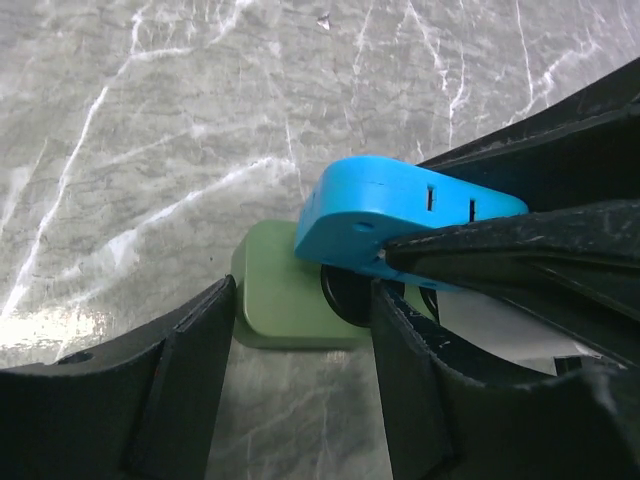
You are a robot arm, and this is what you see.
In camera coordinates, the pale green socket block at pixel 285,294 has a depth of 14 centimetres.
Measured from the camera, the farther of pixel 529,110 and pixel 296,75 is pixel 529,110.
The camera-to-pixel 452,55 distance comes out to 30 centimetres.
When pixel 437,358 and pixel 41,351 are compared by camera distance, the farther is pixel 41,351.
